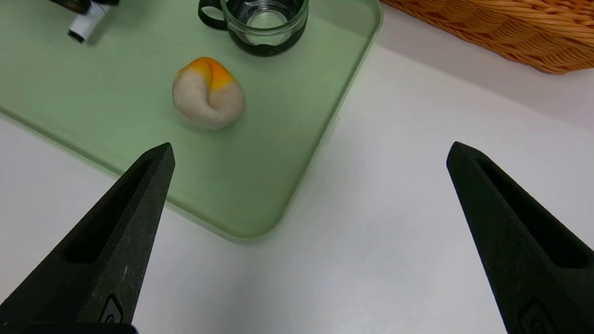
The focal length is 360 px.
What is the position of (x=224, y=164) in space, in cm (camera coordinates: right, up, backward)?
(-6.5, 0.2, -31.6)

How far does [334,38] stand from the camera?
1.150 ft

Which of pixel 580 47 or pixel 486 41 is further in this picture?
pixel 486 41

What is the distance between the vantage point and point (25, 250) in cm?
29.3

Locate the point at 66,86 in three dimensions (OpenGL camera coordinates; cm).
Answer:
(-22.2, 7.7, -33.1)

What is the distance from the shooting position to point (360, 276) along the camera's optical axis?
29.6 cm

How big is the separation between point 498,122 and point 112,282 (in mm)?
350

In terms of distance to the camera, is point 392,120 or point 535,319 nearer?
point 535,319

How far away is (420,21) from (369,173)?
0.17 metres

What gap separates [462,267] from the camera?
30.1cm

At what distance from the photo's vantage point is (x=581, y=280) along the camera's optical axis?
68mm

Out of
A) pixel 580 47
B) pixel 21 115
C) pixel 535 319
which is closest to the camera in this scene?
pixel 535 319

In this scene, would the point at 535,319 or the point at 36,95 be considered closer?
the point at 535,319

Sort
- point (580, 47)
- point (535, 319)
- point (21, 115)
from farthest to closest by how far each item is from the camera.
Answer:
point (21, 115) → point (580, 47) → point (535, 319)

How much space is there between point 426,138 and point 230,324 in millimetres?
232

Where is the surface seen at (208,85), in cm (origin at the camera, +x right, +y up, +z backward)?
(-7.4, 6.8, -29.4)

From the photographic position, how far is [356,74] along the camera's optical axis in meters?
0.33

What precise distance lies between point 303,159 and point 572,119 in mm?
250

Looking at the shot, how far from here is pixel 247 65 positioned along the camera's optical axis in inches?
13.42

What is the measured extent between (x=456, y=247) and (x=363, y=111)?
0.14m

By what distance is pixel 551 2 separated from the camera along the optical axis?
1.149ft

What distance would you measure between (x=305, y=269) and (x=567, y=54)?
0.27 metres

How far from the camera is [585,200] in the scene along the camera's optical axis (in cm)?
31.9
